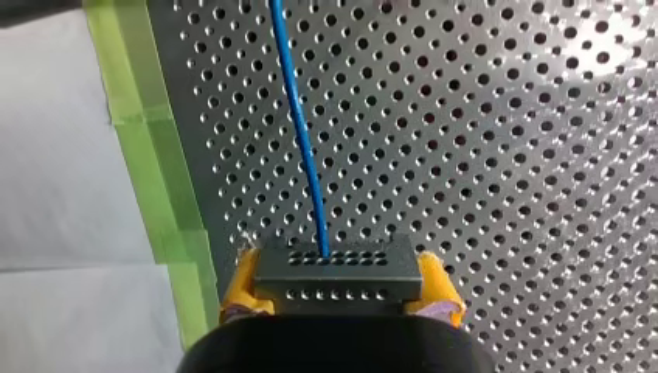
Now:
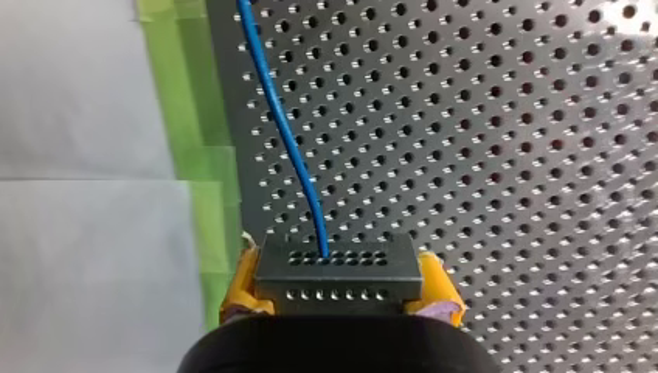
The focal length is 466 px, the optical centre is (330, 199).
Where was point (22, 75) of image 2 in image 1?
[10, 175]
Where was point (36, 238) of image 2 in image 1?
[27, 323]
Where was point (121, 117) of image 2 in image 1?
[104, 209]
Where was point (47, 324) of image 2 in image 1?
out of view
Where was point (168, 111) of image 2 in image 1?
[146, 201]
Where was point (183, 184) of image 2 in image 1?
[161, 267]
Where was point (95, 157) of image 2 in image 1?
[80, 246]
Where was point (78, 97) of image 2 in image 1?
[63, 193]
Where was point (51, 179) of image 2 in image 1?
[40, 268]
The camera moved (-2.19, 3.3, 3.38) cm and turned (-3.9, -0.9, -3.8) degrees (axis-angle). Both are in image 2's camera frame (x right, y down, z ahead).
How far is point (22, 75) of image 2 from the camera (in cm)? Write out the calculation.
Same point in image 1: (10, 175)
Lens distortion: small
Corrected for the turn = (10, 175) rotated by (3.9, 0.9, 3.8) degrees = (22, 123)
Disparity in y = 123 − 75 = 48 px
Pixels from centre = 123 − 199 = -76 px
Depth = (focal length × move down − pixels from centre × move ahead) ÷ disparity = (466 × 3.3 − (-76) × 3.38) ÷ 48 = (1537.8 − (-256.88)) ÷ 48 = 1794.68 ÷ 48 = 37.4 cm
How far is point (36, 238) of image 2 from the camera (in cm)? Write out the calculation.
Same point in image 1: (27, 323)
Lens distortion: small
Corrected for the turn = (27, 323) rotated by (3.9, 0.9, 3.8) degrees = (35, 269)
Disparity in y = 269 − 238 = 31 px
Pixels from centre = 269 − 199 = 70 px
Depth = (focal length × move down − pixels from centre × move ahead) ÷ disparity = (466 × 3.3 − 70 × 3.38) ÷ 31 = (1537.8 − 236.6) ÷ 31 = 1301.2 ÷ 31 = 42.0 cm
